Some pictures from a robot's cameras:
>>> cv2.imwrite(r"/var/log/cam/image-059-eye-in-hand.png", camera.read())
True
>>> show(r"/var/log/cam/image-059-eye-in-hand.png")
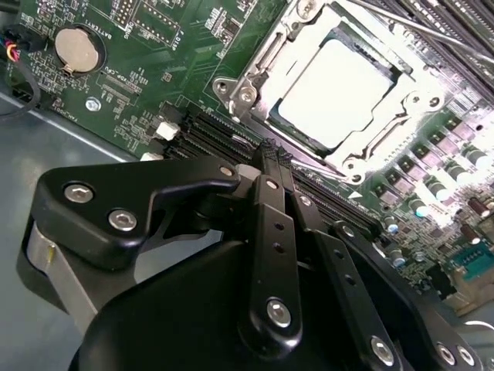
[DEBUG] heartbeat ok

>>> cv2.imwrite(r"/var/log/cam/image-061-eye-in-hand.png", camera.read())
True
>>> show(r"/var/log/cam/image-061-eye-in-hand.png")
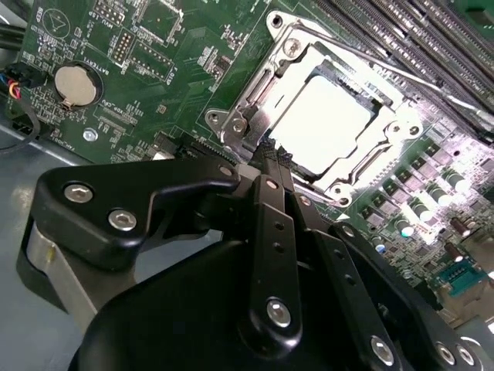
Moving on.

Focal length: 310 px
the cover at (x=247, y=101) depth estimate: 154 mm.
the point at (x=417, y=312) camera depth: 86 mm.
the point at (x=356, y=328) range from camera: 66 mm.
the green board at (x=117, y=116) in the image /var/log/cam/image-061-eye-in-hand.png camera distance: 164 mm.
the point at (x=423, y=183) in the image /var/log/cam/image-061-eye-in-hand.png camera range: 180 mm.
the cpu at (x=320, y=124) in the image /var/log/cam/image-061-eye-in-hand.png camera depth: 157 mm.
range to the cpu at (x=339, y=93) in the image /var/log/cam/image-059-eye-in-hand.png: 147 mm.
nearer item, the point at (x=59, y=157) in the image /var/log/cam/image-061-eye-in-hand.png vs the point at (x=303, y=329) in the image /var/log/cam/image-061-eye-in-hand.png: The point at (x=303, y=329) in the image /var/log/cam/image-061-eye-in-hand.png.
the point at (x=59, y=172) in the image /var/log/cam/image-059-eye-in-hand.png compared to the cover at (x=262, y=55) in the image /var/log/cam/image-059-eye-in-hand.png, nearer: The point at (x=59, y=172) in the image /var/log/cam/image-059-eye-in-hand.png.
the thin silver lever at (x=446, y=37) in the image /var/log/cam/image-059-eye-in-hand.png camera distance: 138 mm.
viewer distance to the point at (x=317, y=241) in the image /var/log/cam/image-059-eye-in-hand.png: 95 mm.
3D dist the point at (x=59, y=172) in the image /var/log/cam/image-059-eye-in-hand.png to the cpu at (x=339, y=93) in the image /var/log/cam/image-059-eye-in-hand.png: 123 mm.
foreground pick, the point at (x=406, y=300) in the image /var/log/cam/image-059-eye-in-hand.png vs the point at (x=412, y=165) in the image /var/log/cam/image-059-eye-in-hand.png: The point at (x=406, y=300) in the image /var/log/cam/image-059-eye-in-hand.png.
